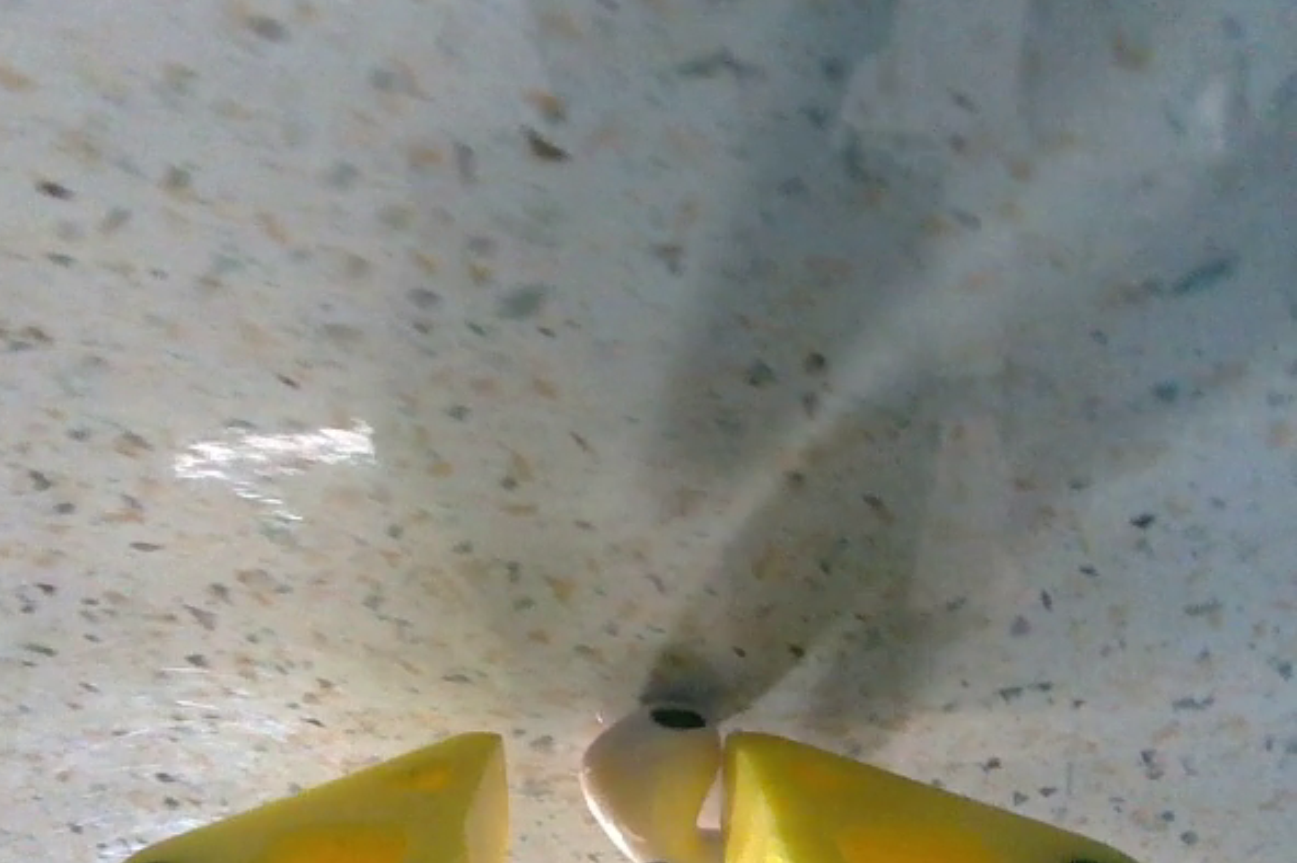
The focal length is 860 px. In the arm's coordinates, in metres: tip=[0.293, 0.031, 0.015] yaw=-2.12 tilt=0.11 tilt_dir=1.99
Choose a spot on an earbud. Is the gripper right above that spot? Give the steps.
Earbud: at (651, 765)
Going straight down, the gripper lands at: (612, 774)
Gap right in the picture ≈ 0.005 m
Gap up in the picture ≈ 0.002 m
Picture right, in the arm's axes = (cos(yaw), sin(yaw)) = (cos(-2.12), sin(-2.12)) = (-0.522, -0.853)
Picture up, in the arm's axes = (-sin(yaw), cos(yaw)) = (0.853, -0.522)
Move = gap right × picture right + gap up × picture up = 0.005 × (-0.522, -0.853) + 0.002 × (0.853, -0.522) = (-0.001, -0.005) m
Target = tip + move = (0.293, 0.031) + (-0.001, -0.005) = (0.292, 0.026) m
Length of the move = √((-0.001)² + (-0.005)²) = 0.005 m
Lined up (within 0.02 m)? 0.005 < 0.02, so yes
